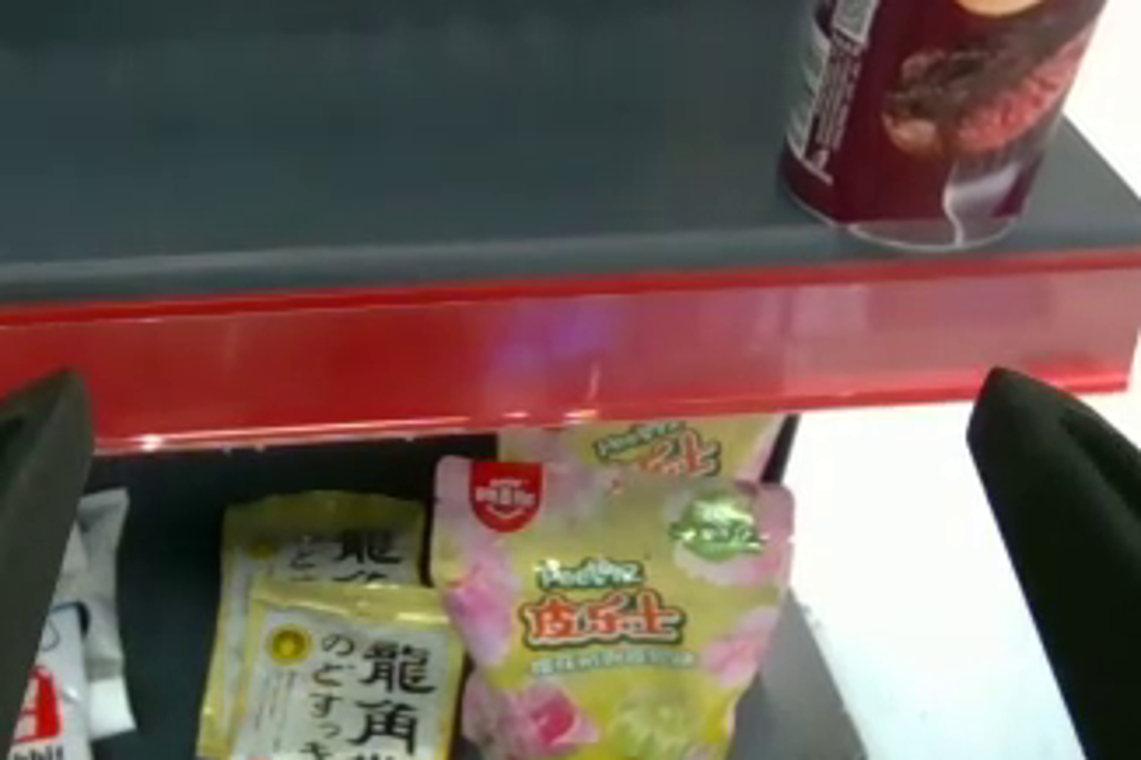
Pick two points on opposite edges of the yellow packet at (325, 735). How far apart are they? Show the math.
Physical size ≈ 12.4 cm
Edges: (236, 725), (448, 751)
Apparent size = √((448 − 236)² + (751 − 725)²) = 214 px
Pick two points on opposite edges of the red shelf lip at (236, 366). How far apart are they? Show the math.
Physical size ≈ 4.0 cm
Edges: (233, 297), (241, 444)
Apparent size = √((241 − 233)² + (444 − 297)²) = 147 px
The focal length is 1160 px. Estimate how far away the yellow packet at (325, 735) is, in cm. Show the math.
Distance = focal length × physical size / apparent size = 1160 × 12.4 / 214 = 67.2 cm
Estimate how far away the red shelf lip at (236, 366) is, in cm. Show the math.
Distance = focal length × physical size / apparent size = 1160 × 4.0 / 147 = 31.6 cm
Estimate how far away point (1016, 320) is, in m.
0.322
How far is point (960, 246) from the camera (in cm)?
31.1
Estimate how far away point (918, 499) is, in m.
1.477
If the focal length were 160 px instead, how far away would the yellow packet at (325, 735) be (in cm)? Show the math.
Distance = focal length × physical size / apparent size = 160 × 12.4 / 214 = 9.3 cm
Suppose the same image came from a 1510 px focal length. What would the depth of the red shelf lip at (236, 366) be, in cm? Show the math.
Distance = focal length × physical size / apparent size = 1510 × 4.0 / 147 = 41.1 cm
